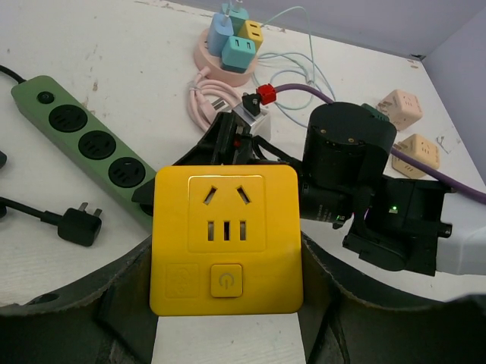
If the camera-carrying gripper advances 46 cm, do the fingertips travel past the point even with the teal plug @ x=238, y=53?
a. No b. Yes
b. Yes
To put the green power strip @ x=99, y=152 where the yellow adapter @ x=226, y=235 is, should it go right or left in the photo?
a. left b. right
b. right
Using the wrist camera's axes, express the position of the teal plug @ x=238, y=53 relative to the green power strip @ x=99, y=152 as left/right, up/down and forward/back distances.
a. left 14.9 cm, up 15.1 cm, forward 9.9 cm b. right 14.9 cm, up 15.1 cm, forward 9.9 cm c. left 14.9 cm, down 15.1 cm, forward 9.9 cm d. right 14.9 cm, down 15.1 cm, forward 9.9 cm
b. right 14.9 cm, up 15.1 cm, forward 9.9 cm
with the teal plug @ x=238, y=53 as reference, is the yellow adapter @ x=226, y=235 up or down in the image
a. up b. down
b. down
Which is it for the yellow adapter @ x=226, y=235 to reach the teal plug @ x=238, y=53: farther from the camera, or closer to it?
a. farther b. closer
a. farther
